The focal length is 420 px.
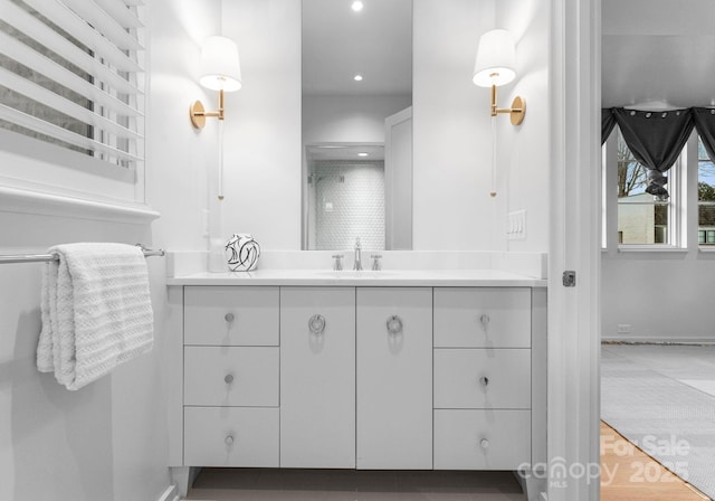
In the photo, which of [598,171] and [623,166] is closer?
[598,171]

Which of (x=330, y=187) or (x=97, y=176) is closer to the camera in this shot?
(x=97, y=176)

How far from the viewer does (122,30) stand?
1180mm

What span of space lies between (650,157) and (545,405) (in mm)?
3768

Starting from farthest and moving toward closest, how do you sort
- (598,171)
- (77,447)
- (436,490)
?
1. (436,490)
2. (598,171)
3. (77,447)

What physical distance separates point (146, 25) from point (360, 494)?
1.81m

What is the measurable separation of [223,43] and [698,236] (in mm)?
4885

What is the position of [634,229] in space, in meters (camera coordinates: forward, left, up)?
(4.38, -2.91, 0.22)

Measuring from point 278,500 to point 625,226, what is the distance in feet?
14.3

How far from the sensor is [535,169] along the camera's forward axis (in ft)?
5.30

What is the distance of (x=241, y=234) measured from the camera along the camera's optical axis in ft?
6.66

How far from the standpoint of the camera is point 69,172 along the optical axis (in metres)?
1.04

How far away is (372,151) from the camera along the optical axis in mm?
2053

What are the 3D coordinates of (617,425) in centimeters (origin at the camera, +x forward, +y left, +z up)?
(214, -133, -90)

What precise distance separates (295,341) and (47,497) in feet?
2.52

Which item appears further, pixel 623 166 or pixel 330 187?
pixel 623 166

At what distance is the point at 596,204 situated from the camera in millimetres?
1307

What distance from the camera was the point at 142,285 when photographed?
3.74 feet

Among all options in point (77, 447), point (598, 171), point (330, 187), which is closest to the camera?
point (77, 447)

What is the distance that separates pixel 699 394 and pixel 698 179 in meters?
2.74

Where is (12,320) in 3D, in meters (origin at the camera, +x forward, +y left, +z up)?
(0.87, 0.72, -0.15)

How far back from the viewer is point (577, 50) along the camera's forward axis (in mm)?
1305

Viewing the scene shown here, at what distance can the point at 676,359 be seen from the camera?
11.6ft
